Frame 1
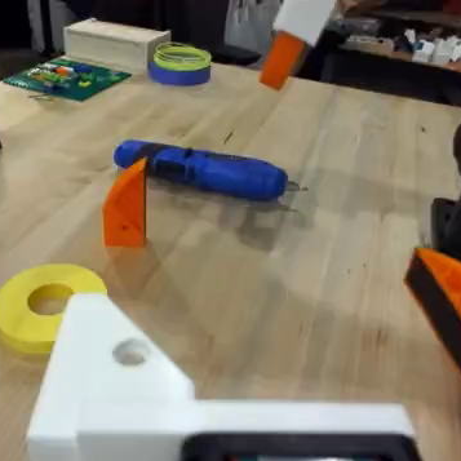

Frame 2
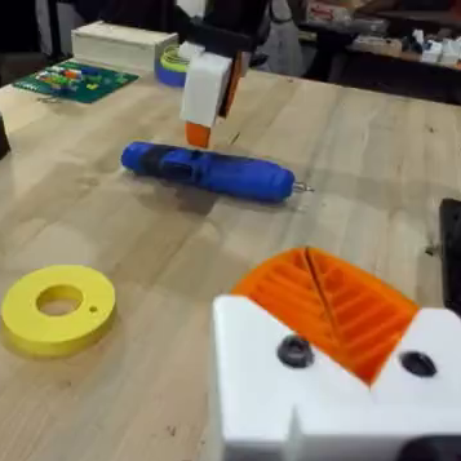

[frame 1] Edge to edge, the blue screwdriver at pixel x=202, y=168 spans 44 millimeters.
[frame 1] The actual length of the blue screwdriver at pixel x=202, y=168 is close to 207 millimeters.
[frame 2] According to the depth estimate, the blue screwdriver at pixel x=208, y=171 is 532 millimeters from the camera.
